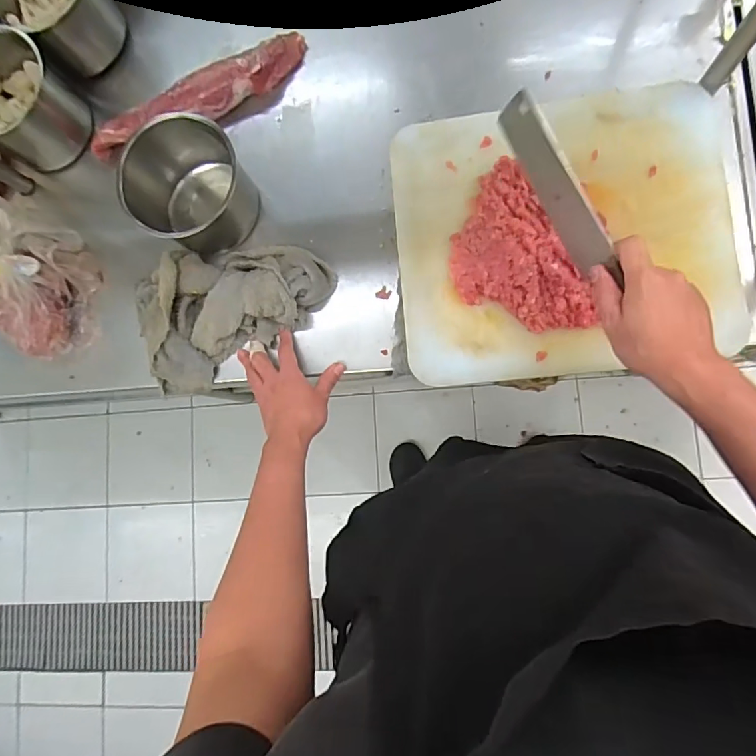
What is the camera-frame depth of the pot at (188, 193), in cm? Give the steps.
Opposite edges: (116, 187), (257, 188)
True size across the line of sight: about 19.2 cm
Size in pixels = sqrt((257 - 116)^2 + (188 - 187)^2) = 141 px
Focal length: about 490 px
Depth = focal length * true size / size in pixels = 490 * 19.2 / 141 = 66.7 cm
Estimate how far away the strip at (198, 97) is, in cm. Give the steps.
Opposite edges: (92, 153), (306, 46)
True size across the line of sight: about 35.3 cm
Size in pixels = sqrt((306 - 92)^2 + (153 - 46)^2) = 239 px
Depth = focal length * true size / size in pixels = 490 * 35.3 / 239 = 72.4 cm
